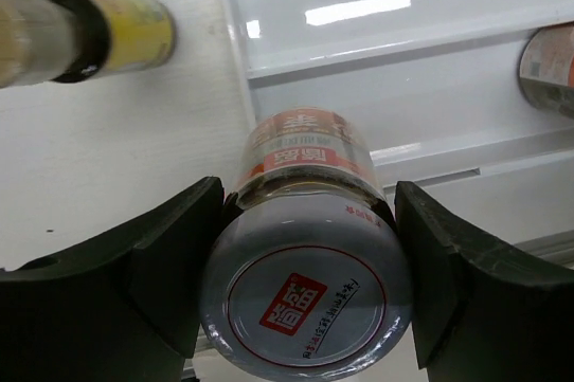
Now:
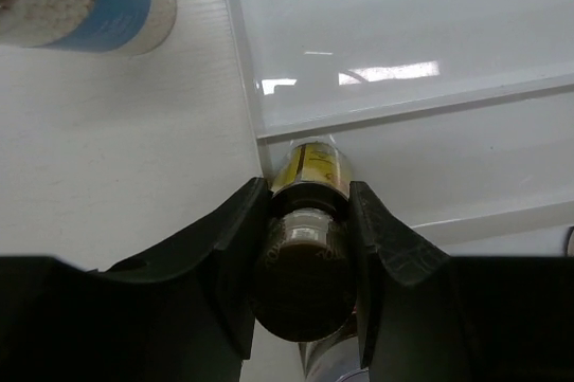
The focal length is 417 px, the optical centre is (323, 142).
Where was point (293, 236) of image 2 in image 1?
moved
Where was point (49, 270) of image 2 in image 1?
on the gripper
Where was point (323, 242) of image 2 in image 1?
moved
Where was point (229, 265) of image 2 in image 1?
on the gripper
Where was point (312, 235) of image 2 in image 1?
moved
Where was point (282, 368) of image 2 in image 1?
hidden
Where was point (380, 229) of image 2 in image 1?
on the gripper
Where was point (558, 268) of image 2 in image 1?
on the gripper
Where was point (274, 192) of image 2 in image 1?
on the gripper
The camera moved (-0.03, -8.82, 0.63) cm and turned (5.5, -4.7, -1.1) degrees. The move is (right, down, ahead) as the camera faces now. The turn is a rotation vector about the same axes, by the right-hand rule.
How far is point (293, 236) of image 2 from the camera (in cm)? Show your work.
In image 1: it moved, so can't triangulate
Depth ~ 11.1 cm
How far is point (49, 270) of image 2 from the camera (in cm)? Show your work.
In image 1: it moves with the camera, so can't triangulate
Depth ~ 3.6 cm
